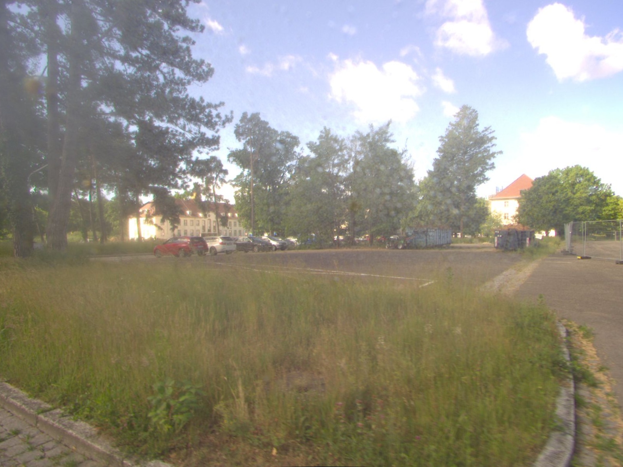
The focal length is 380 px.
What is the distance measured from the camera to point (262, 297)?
5508 millimetres

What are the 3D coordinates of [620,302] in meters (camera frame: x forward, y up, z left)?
(8.09, -1.45, -6.74)

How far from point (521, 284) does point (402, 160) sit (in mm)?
21737

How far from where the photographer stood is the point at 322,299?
6.05m

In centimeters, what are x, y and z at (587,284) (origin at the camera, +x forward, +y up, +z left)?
(1091, -143, -808)

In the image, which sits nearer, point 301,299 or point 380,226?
point 301,299

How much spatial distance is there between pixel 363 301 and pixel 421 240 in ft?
91.8

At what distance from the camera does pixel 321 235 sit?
120ft

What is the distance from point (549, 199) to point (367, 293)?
72.6 meters

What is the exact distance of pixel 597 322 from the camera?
6.41 metres

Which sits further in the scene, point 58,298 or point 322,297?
point 322,297

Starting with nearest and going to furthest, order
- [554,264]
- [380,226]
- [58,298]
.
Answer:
1. [58,298]
2. [554,264]
3. [380,226]

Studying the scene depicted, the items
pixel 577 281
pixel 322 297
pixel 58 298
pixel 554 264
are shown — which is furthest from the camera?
pixel 554 264

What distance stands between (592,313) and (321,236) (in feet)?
98.4

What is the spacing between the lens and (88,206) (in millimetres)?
81233

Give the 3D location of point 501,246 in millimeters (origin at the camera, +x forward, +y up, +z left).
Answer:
(28426, -969, -14395)

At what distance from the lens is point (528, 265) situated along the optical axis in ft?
58.6

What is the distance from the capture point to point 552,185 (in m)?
66.9

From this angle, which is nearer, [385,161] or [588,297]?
[588,297]

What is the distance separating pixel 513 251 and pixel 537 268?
12129 mm

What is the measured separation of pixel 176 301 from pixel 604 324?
7016 millimetres

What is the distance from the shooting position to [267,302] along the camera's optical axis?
18.5 feet

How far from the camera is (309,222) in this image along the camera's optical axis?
36307mm
